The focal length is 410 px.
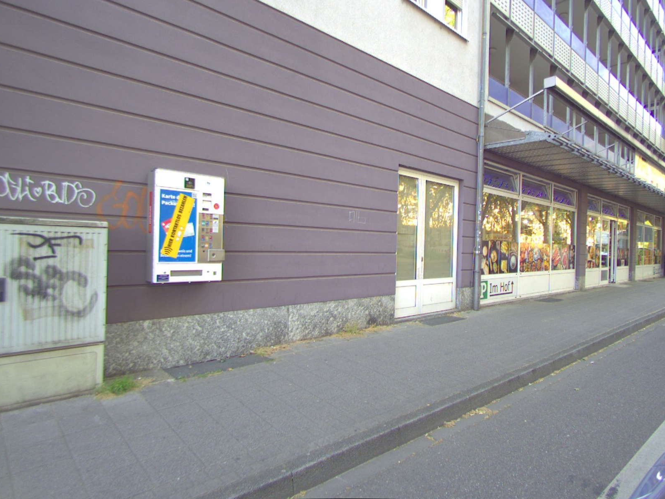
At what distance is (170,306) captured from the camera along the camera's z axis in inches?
166

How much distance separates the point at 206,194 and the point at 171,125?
75cm

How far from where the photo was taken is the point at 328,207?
5.56 m

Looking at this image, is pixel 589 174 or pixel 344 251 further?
pixel 589 174

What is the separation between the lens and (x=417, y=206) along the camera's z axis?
279 inches

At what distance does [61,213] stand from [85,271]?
0.58m

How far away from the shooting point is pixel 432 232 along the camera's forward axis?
742 centimetres

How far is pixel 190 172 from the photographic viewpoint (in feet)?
13.3

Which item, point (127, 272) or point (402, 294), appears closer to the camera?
point (127, 272)

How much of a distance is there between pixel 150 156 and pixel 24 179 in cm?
100

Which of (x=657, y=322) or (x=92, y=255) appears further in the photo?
(x=657, y=322)

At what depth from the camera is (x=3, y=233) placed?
3087 mm

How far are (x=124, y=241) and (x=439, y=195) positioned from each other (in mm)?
5411

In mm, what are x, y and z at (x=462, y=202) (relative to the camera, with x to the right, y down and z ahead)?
(2519, -872, 7838)

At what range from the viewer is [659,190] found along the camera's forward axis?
13440 mm

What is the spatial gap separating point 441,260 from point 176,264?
5.09 metres

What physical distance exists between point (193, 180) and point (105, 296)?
1277 mm

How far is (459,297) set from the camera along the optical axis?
25.9 feet

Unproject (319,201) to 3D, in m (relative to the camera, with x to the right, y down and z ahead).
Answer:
(-0.17, -0.61, 5.48)

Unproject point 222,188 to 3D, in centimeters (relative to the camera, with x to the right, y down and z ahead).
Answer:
(-112, -60, 426)

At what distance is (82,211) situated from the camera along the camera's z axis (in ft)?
12.2

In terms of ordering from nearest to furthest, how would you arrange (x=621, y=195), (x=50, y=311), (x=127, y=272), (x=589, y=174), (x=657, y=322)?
1. (x=50, y=311)
2. (x=127, y=272)
3. (x=657, y=322)
4. (x=589, y=174)
5. (x=621, y=195)

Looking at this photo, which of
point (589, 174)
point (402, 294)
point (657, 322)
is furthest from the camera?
point (589, 174)
